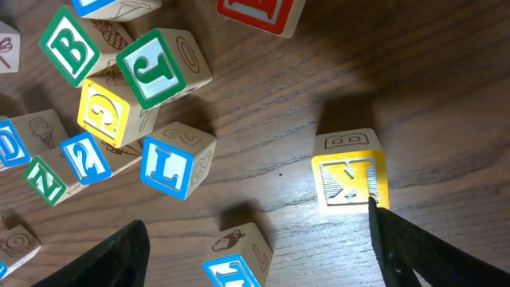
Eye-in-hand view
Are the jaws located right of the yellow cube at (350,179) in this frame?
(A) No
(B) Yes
(A)
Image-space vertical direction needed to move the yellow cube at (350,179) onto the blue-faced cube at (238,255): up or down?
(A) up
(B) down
(B)
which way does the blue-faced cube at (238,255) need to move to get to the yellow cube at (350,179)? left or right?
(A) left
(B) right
(B)
